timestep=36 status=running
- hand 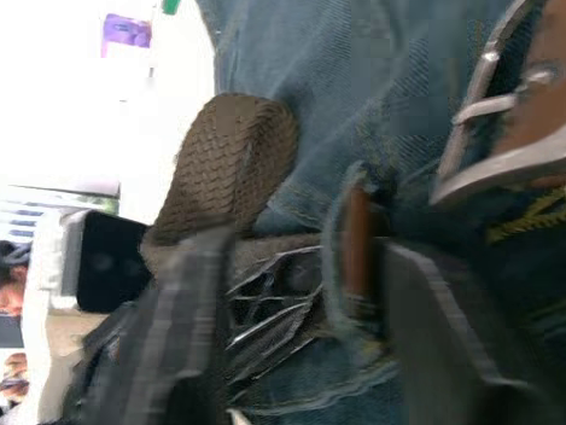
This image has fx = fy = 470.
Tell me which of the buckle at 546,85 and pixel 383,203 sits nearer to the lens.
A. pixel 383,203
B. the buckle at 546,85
B. the buckle at 546,85

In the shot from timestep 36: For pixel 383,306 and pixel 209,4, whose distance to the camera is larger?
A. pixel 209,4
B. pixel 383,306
A. pixel 209,4

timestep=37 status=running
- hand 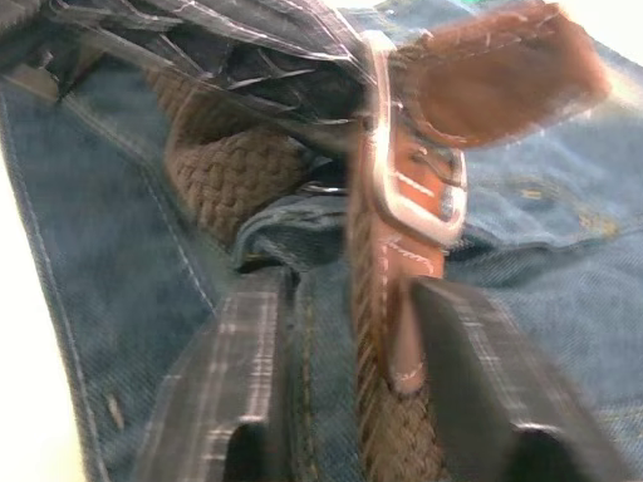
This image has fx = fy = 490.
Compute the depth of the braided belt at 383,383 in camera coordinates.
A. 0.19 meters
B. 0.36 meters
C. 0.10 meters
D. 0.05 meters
C. 0.10 meters

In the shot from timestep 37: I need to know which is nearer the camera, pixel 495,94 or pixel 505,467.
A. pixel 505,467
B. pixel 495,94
A. pixel 505,467

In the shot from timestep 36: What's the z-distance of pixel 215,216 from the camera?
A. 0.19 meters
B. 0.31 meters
A. 0.19 meters

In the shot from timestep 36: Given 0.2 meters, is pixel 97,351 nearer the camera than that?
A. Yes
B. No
A. Yes

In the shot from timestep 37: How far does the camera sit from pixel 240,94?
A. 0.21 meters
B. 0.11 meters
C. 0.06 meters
B. 0.11 meters

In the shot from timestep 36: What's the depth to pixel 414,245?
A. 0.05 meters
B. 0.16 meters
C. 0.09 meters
C. 0.09 meters

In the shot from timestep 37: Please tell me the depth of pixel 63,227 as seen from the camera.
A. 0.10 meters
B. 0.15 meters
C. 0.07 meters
B. 0.15 meters

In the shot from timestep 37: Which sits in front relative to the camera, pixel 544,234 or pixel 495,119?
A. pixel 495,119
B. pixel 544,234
A. pixel 495,119

